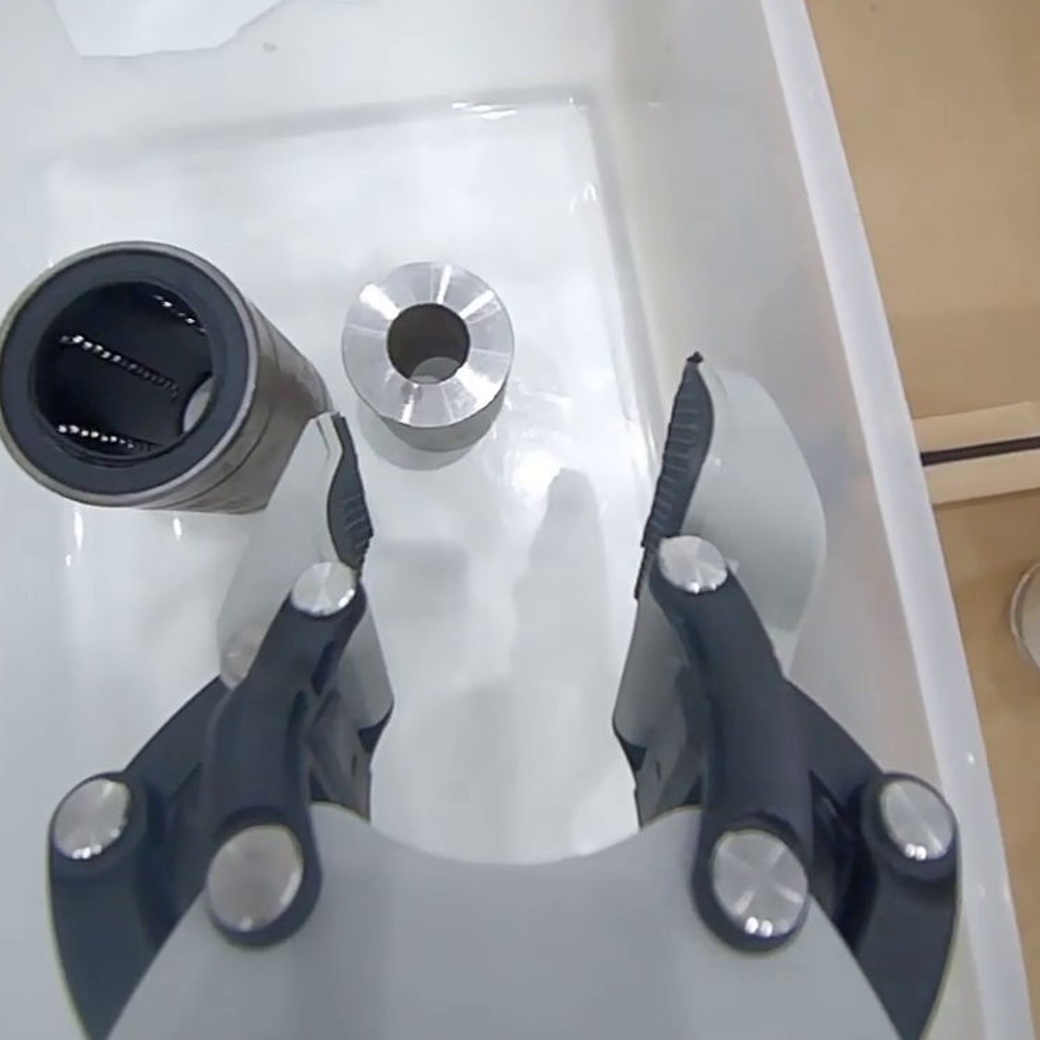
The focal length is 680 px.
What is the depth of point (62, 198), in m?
0.200
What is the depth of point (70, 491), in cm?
12.2
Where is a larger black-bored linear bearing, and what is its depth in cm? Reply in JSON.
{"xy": [131, 397], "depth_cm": 14.9}
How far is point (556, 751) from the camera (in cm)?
18.7
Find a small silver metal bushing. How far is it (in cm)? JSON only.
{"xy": [427, 357], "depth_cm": 16.2}
